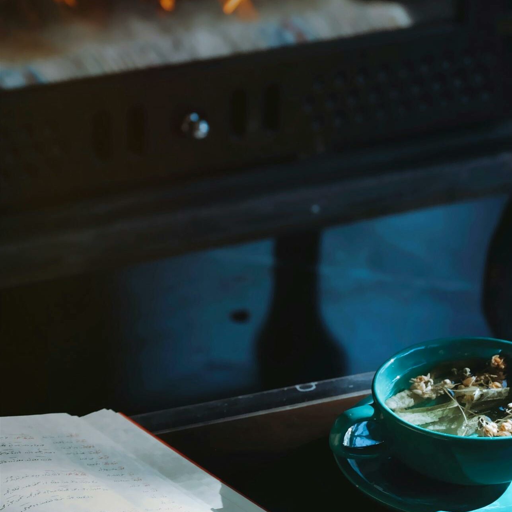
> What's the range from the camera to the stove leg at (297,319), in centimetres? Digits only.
158.5
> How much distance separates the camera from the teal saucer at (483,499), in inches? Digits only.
33.2
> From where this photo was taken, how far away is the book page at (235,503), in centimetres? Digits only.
85.0
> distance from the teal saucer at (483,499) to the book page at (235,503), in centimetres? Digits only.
13.5
